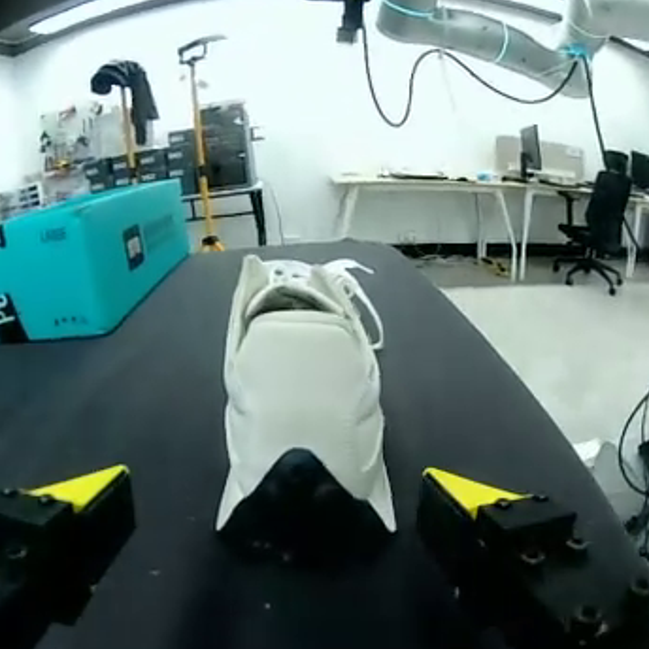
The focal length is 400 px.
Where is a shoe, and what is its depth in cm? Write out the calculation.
Location: (302, 368)
Edge pixels: (227, 393), (378, 393)
Size in pixels = 378 - 227 = 151 px
Physical size: about 6.1 cm
Depth = focal length * physical size / size in pixels = 400 * 6.1 / 151 = 16.2 cm
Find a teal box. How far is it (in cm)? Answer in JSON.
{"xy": [63, 270], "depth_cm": 41.1}
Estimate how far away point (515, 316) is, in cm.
200.7
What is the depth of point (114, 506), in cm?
8.8
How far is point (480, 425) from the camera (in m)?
0.24
